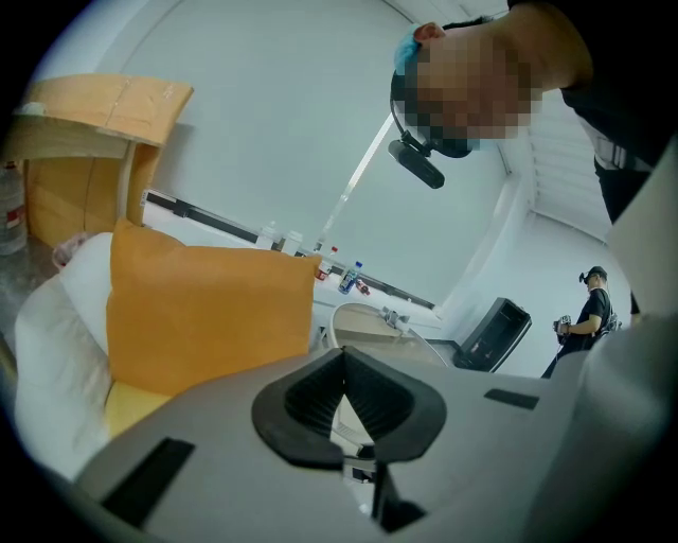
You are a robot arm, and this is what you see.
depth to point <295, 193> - 78.8 cm
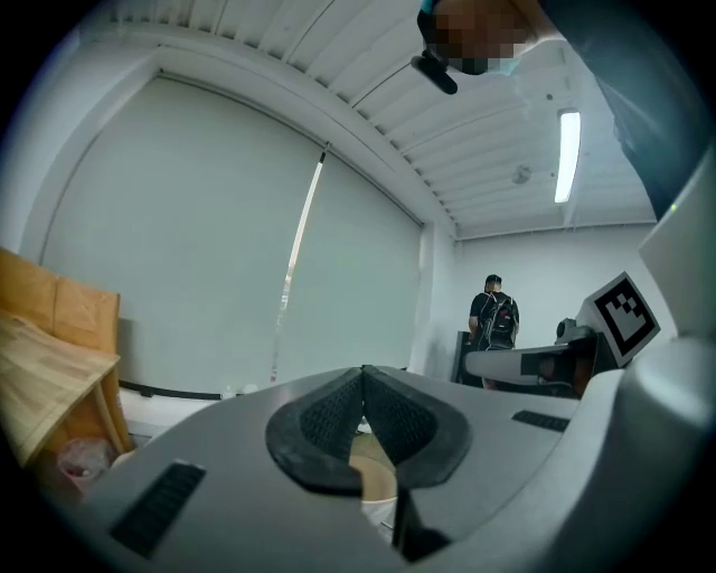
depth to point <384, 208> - 177.9 cm
